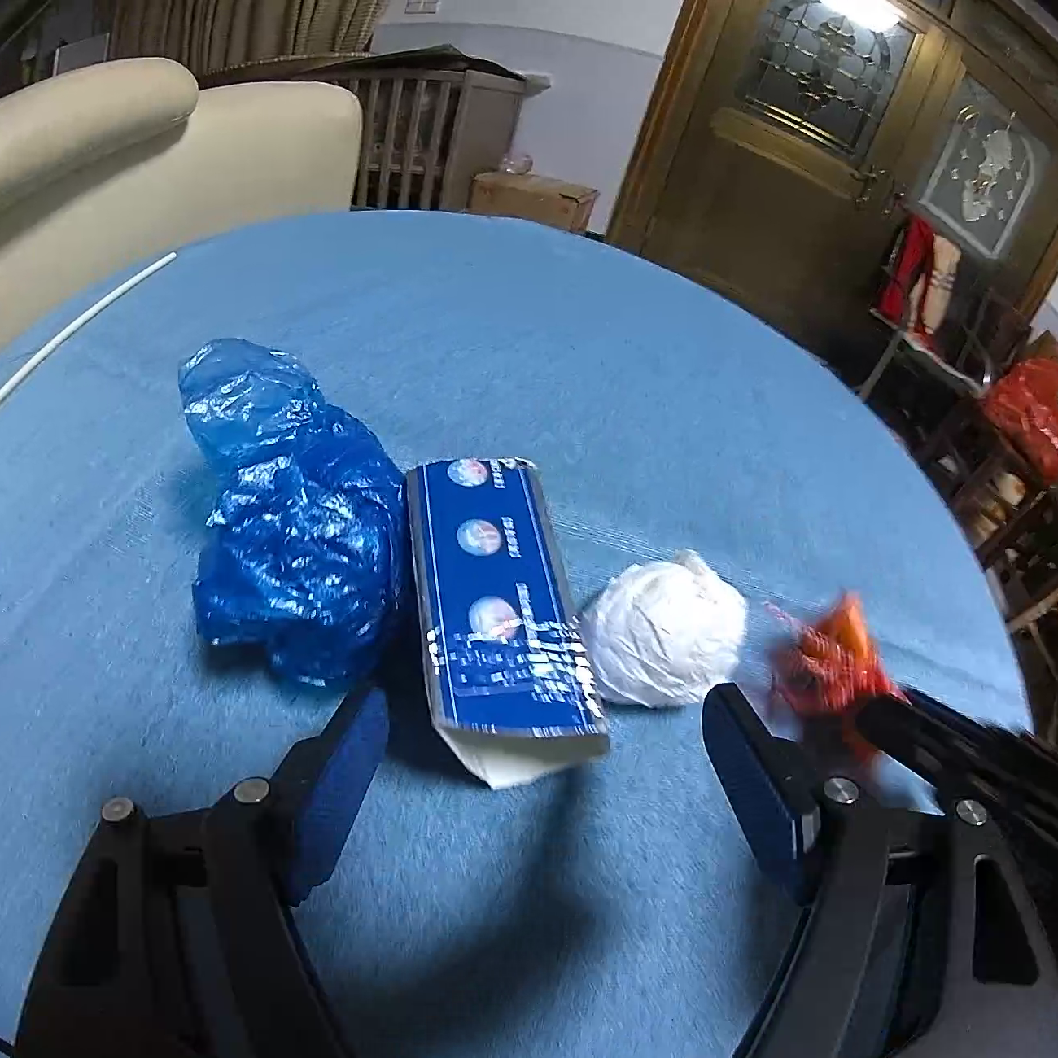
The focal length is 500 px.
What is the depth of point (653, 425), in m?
0.281
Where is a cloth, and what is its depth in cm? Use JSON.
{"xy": [518, 927], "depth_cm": 12.0}
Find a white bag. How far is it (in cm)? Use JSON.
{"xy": [666, 626], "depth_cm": 15.0}
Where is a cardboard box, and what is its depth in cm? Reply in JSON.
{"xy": [509, 677], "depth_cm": 11.2}
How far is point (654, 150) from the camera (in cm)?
163.1
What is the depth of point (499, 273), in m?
0.372
